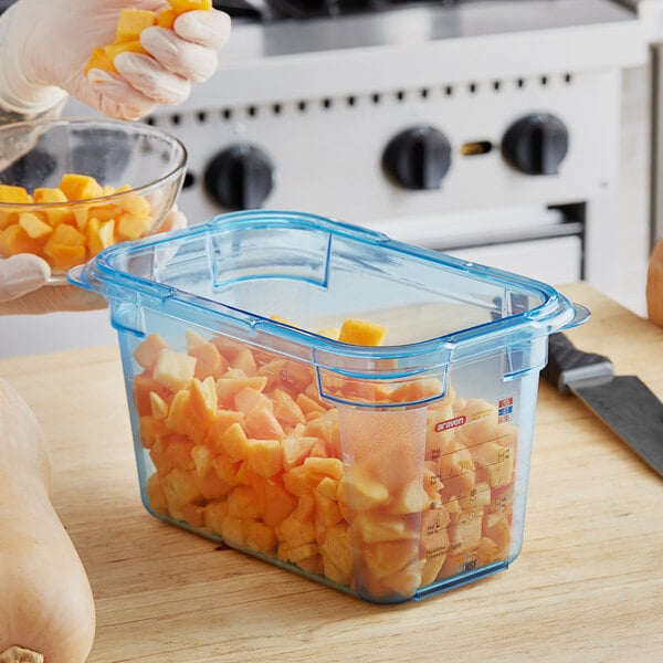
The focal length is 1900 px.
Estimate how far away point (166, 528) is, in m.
1.158
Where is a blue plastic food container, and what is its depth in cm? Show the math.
Location: (330, 401)
Endpoints: (70, 277), (525, 481)
Size in the image = sqrt((525 - 70)**2 + (481 - 277)**2) = 499 px
True size ~ 28.5 cm
Distance = focal length * true size / size in the image = 1900 * 28.5 / 499 = 108.5 cm
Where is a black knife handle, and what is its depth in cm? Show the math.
Location: (574, 365)
Endpoints: (548, 357), (612, 375)
Size in the image = sqrt((612 - 548)**2 + (375 - 357)**2) = 66 px
True size ~ 4.6 cm
Distance = focal length * true size / size in the image = 1900 * 4.6 / 66 = 132.4 cm
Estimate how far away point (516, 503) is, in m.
1.094
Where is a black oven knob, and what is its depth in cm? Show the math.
Location: (240, 177)
Endpoints: (206, 187), (273, 167)
Size in the image = sqrt((273 - 206)**2 + (187 - 167)**2) = 70 px
True size ~ 6.5 cm
Distance = focal length * true size / size in the image = 1900 * 6.5 / 70 = 176.4 cm
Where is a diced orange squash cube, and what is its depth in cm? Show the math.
Location: (237, 385)
Endpoints: (217, 390), (265, 377)
Size in the image = sqrt((265 - 217)**2 + (390 - 377)**2) = 50 px
True size ~ 2.9 cm
Distance = focal length * true size / size in the image = 1900 * 2.9 / 50 = 110.2 cm
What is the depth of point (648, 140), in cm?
212.7
